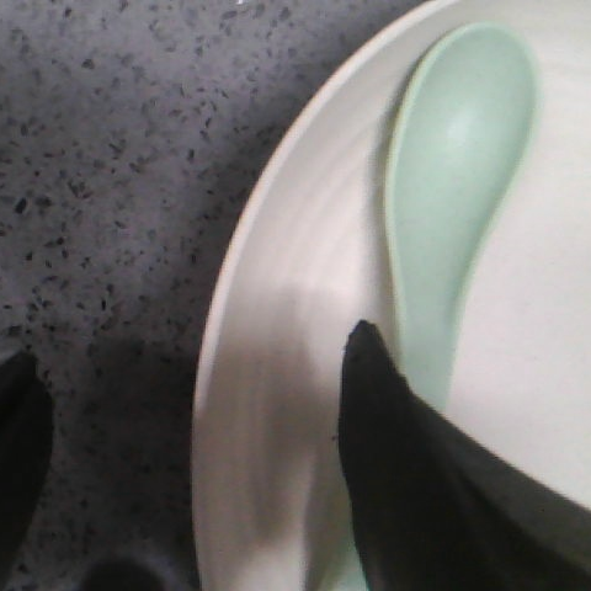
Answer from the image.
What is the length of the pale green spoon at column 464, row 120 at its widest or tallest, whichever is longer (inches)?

My estimate is 3.0 inches.

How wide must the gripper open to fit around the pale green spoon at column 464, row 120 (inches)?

1.1 inches

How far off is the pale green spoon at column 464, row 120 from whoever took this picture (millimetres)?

Somewhere near 143 millimetres.

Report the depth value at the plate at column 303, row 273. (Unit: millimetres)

Its depth is about 139 millimetres.

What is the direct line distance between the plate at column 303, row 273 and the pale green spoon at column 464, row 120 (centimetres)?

I'd say 5.3 centimetres.

